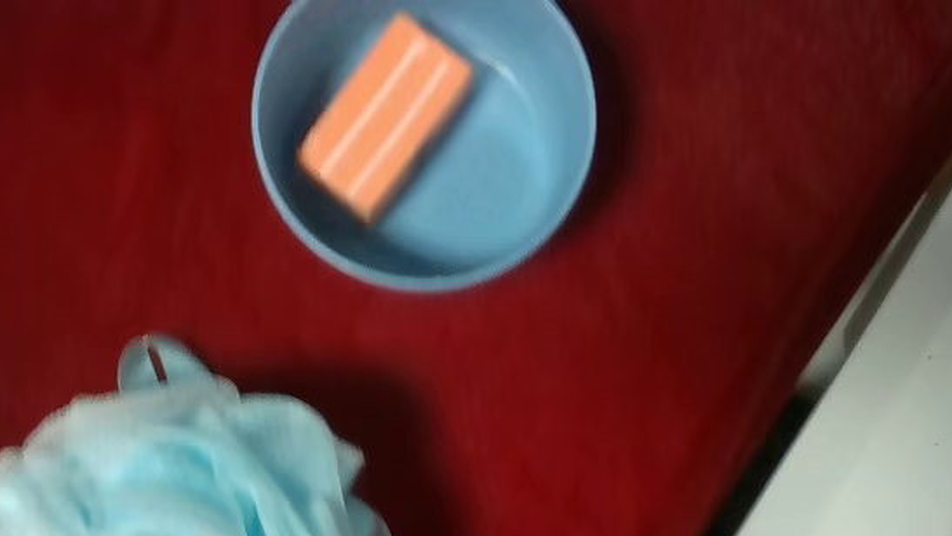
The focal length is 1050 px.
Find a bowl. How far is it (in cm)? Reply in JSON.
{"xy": [495, 183], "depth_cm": 40.3}
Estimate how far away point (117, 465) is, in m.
0.319
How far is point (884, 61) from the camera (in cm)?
41.0
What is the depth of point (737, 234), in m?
0.410
